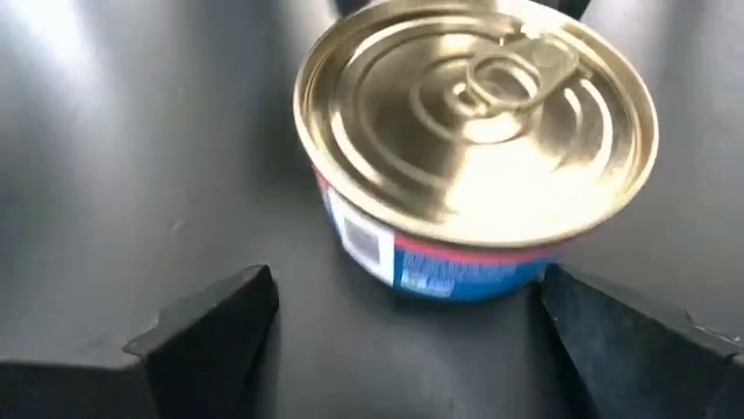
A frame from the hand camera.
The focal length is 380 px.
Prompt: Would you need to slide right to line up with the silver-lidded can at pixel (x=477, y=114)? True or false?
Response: true

